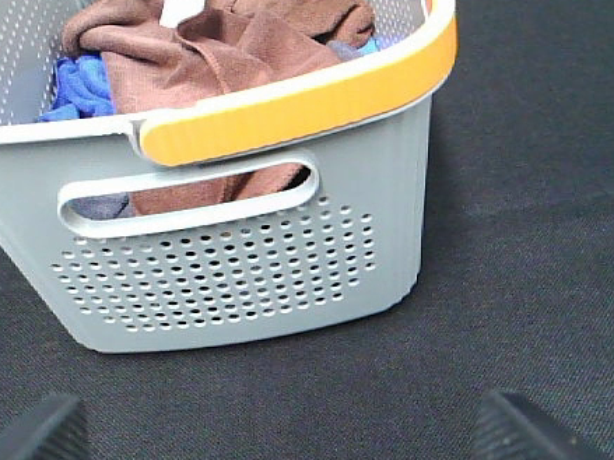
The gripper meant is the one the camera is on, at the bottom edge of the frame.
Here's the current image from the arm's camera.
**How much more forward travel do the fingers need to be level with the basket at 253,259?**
9.3 in

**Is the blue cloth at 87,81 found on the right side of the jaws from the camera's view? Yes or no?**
no

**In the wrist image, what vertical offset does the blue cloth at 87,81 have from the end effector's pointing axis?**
0.7 in up

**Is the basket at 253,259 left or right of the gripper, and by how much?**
0.4 in to the left

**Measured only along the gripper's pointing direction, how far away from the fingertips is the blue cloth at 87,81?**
16.2 in

